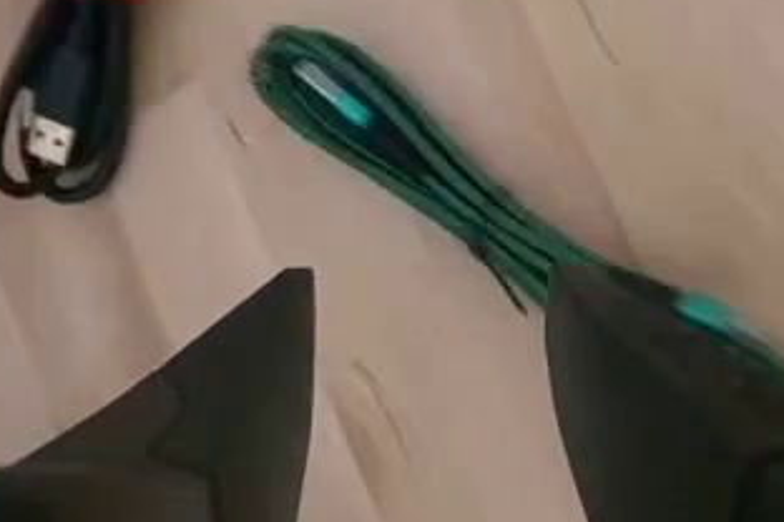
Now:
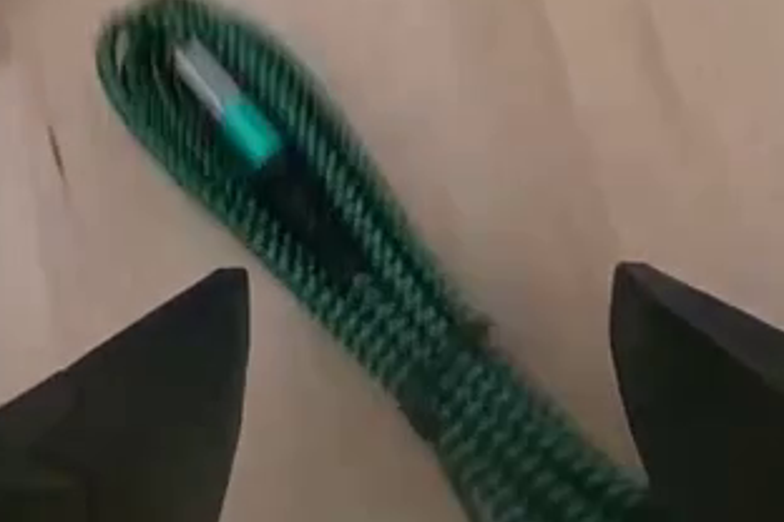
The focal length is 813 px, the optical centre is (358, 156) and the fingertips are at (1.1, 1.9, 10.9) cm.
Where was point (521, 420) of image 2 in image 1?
[537, 242]
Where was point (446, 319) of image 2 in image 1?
[484, 195]
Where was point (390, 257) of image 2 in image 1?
[447, 166]
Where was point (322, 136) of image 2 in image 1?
[395, 104]
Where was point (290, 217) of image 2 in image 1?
[385, 152]
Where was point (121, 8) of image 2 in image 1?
[257, 46]
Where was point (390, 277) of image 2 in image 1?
[448, 175]
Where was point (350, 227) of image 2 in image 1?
[422, 154]
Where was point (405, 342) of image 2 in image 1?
[462, 211]
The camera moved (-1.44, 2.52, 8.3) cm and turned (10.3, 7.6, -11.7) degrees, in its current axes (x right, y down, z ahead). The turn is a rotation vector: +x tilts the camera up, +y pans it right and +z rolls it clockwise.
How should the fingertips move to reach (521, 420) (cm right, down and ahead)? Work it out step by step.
Match in image 1: (537, 242)
Lens distortion: small
Without the rotation = (537, 242) rotated by (-10.3, -7.6, 11.7) degrees = (395, 415)
Disparity in x = 395 - 521 = -126 px
Pixels from centre = 395 - 358 = 37 px
Depth = (focal length * move right - pixels from centre * move ahead) / disparity = (813 * (-1.44) - 37 * 8.3) / (-126) = (-1170.72 - 307.1) / (-126) = -1477.82 / (-126) = 11.7 cm
Right of the camera = (x - centre x) * depth / focal length = (521 - 358) * 11.7 / 813 = 2.3 cm
Down from the camera = (y - centre y) * depth / focal length = (420 - 156) * 11.7 / 813 = 3.8 cm
Offset = (right, down, depth) - fingertips = (2.3, 3.8, 11.7) - (1.1, 1.9, 10.9) = (1.2, 1.9, 0.8) cm
Between the fingers? no
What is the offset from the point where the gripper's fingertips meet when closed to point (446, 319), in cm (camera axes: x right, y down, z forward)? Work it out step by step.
Match in image 1: (484, 195)
Lens distortion: small
Without the rotation = (484, 195) rotated by (-10.3, -7.6, 11.7) degrees = (352, 357)
Disparity in x = 352 - 446 = -94 px
Pixels from centre = 352 - 358 = -6 px
Depth = (focal length * move right - pixels from centre * move ahead) / disparity = (813 * (-1.44) - (-6) * 8.3) / (-94) = (-1170.72 - (-49.8)) / (-94) = -1120.92 / (-94) = 11.9 cm
Right of the camera = (x - centre x) * depth / focal length = (446 - 358) * 11.9 / 813 = 1.3 cm
Down from the camera = (y - centre y) * depth / focal length = (319 - 156) * 11.9 / 813 = 2.4 cm
Offset = (right, down, depth) - fingertips = (1.3, 2.4, 11.9) - (1.1, 1.9, 10.9) = (0.2, 0.5, 1.0) cm
Between the fingers? maybe
